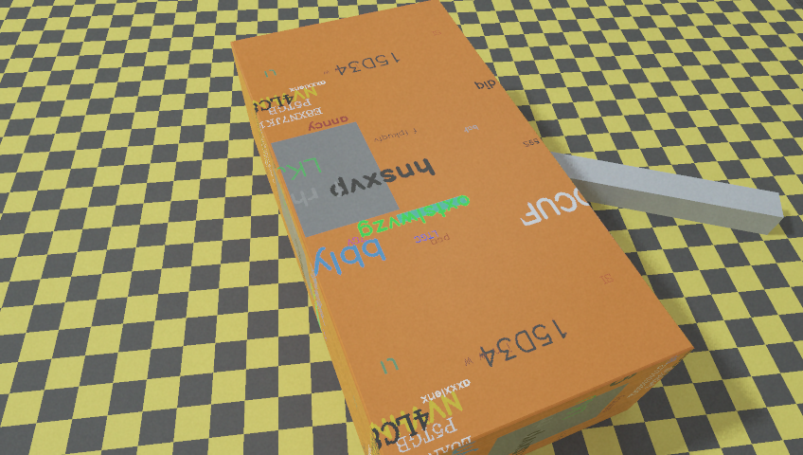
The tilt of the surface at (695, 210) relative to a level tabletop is 90°.
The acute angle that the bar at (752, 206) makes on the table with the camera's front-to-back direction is 80°.
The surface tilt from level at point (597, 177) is 1°.
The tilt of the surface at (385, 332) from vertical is 90°.
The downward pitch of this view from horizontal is 54°.
